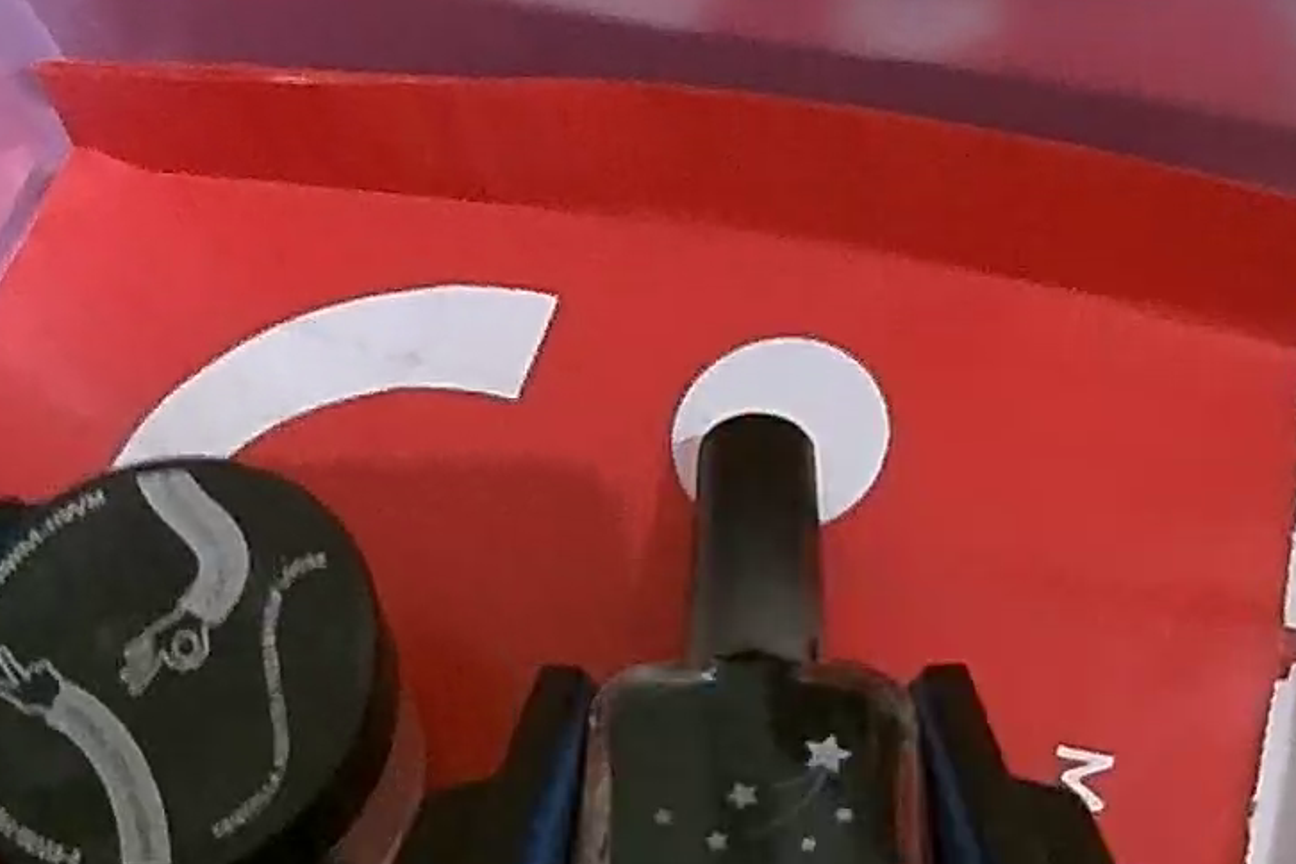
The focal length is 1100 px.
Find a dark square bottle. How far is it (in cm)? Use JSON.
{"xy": [752, 830], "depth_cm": 10.1}
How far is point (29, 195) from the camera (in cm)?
20.8
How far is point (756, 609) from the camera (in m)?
0.123
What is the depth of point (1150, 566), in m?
0.143
